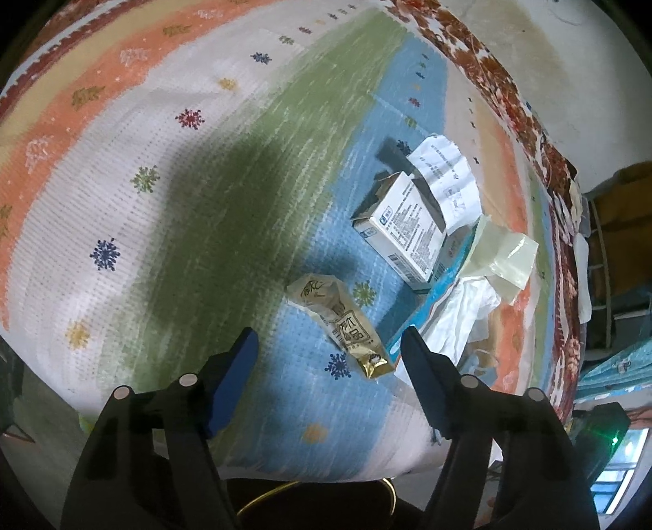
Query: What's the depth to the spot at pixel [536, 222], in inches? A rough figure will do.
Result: 19
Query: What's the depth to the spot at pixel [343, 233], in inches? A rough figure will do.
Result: 8
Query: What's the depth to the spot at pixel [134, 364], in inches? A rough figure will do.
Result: 5
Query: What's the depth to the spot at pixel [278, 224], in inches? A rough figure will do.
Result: 7
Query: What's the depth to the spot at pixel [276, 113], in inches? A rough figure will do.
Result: 7
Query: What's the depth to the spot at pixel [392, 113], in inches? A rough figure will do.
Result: 10
